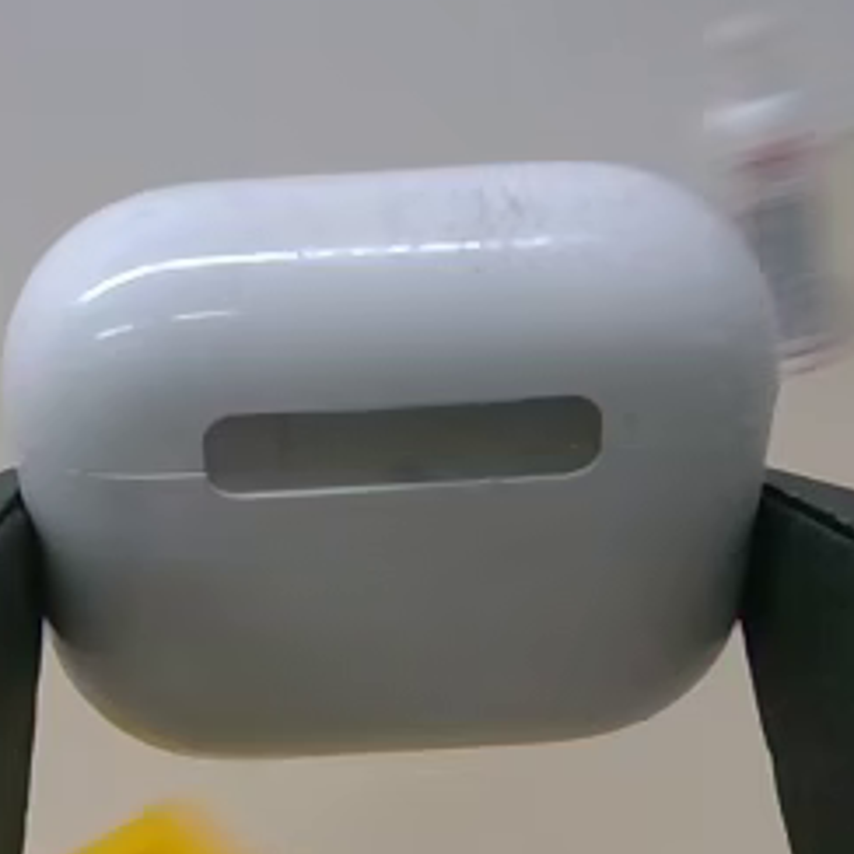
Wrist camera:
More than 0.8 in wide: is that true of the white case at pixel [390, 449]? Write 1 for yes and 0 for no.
1
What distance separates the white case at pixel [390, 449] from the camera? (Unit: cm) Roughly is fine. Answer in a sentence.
The range from the camera to the white case at pixel [390, 449] is 9 cm.
